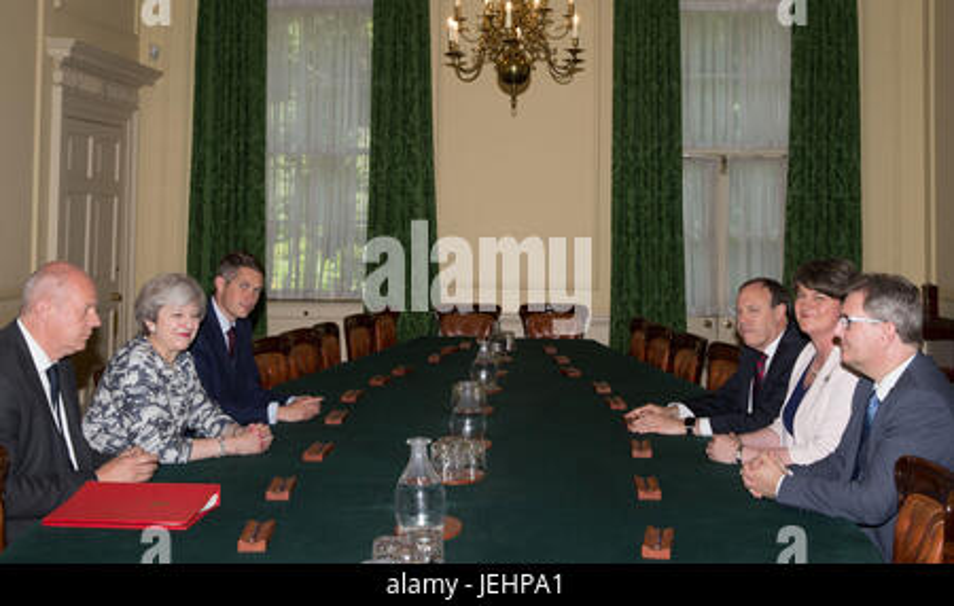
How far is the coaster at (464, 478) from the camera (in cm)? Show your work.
Endpoints: (441, 481), (485, 473)
Physical size ≈ 12.5 cm
Size in pixels = √((485 - 441)² + (481 - 473)²) = 45 px
Focal length ≈ 920 px
Distance = focal length × physical size / size in pixels = 920 × 12.5 / 45 = 255.6 cm
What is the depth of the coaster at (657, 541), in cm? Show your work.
Endpoints: (655, 526), (655, 560)
Physical size ≈ 7.4 cm
Size in pixels = 560 - 526 = 34 px
Distance = focal length × physical size / size in pixels = 920 × 7.4 / 34 = 200.2 cm
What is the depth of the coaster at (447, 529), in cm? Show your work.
Endpoints: (396, 533), (461, 520)
Physical size ≈ 15.7 cm
Size in pixels = √((461 - 396)² + (533 - 520)²) = 66 px
Distance = focal length × physical size / size in pixels = 920 × 15.7 / 66 = 218.8 cm
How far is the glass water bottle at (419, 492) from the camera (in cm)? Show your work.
Endpoints: (420, 436), (419, 561)
Physical size ≈ 28.3 cm
Size in pixels = √((420 - 419)² + (561 - 436)²) = 125 px
Distance = focal length × physical size / size in pixels = 920 × 28.3 / 125 = 208.3 cm
